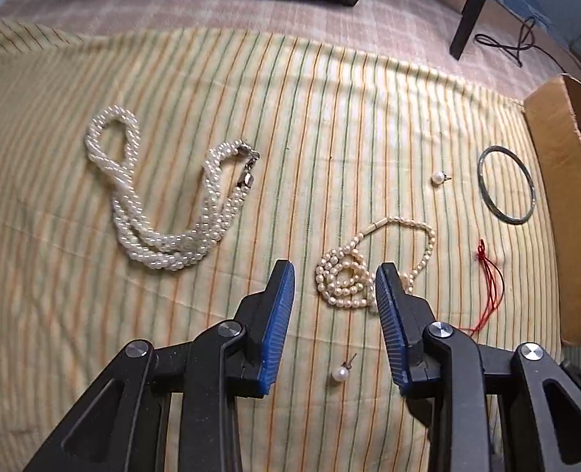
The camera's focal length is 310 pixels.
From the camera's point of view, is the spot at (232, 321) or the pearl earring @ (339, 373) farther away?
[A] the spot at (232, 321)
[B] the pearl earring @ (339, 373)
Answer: B
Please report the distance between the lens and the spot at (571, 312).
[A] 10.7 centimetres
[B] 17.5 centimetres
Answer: B
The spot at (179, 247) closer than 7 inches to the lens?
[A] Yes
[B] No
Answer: A
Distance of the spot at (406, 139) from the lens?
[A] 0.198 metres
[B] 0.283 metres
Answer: A
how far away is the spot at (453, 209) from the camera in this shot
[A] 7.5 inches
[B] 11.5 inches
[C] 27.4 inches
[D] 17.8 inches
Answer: A
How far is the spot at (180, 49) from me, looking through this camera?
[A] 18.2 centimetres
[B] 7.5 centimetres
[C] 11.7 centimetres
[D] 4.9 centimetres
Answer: A
